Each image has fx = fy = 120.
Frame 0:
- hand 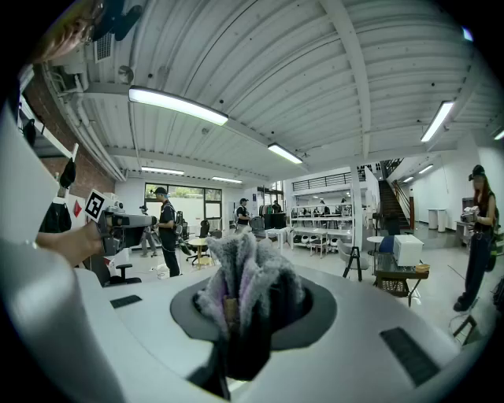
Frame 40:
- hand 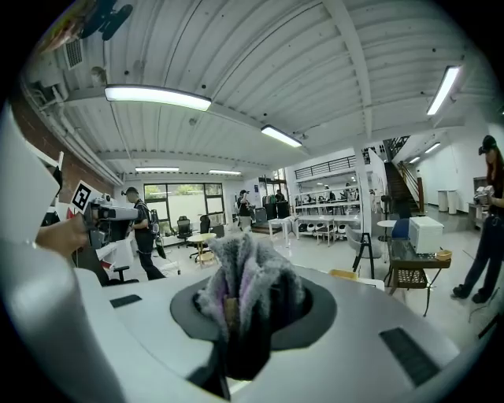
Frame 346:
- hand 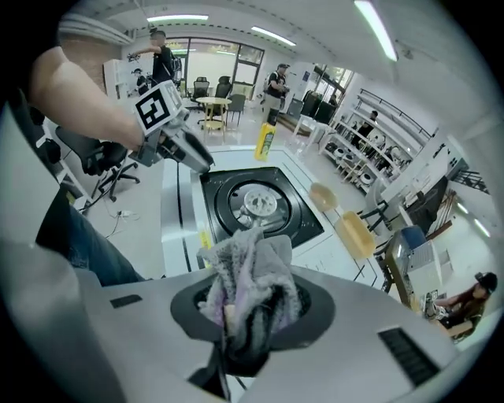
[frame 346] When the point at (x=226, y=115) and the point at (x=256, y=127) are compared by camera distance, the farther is the point at (x=256, y=127).
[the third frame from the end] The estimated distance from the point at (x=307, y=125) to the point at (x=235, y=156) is 209 cm.
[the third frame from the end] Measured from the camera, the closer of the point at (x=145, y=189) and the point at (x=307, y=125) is the point at (x=307, y=125).
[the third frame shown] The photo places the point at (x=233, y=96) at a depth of 208 cm.
